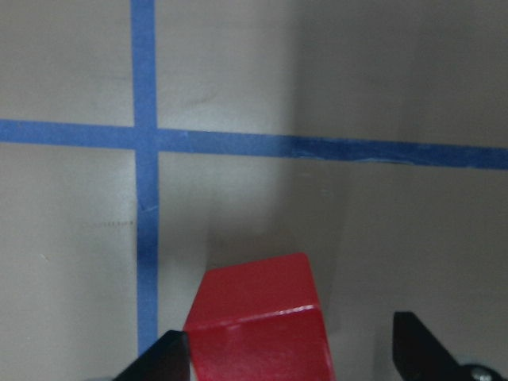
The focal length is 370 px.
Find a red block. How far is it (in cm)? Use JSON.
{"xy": [255, 327], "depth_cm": 12.8}
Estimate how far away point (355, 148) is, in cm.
16.3
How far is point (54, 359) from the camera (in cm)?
18.5
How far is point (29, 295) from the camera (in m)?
0.18
